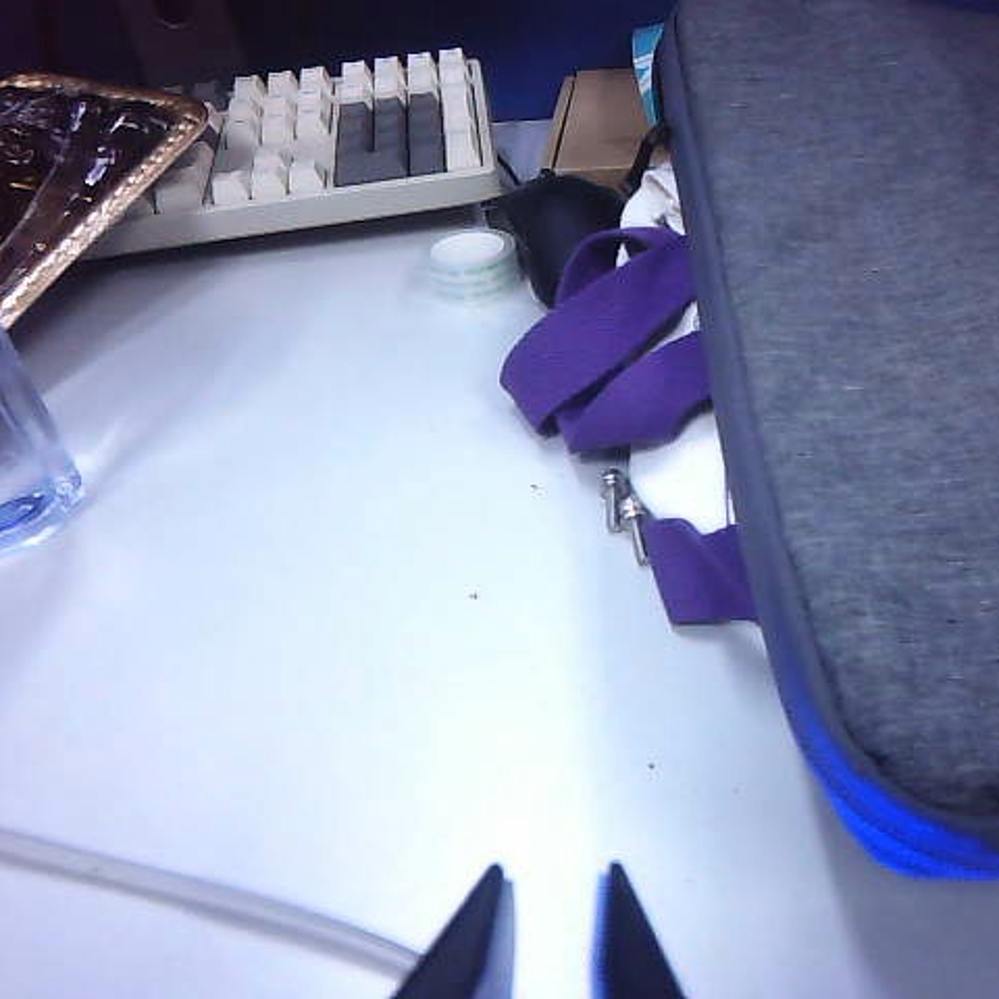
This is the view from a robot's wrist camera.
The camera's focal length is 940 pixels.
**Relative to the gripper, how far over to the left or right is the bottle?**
0.204 m to the left

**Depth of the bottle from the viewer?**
0.320 m

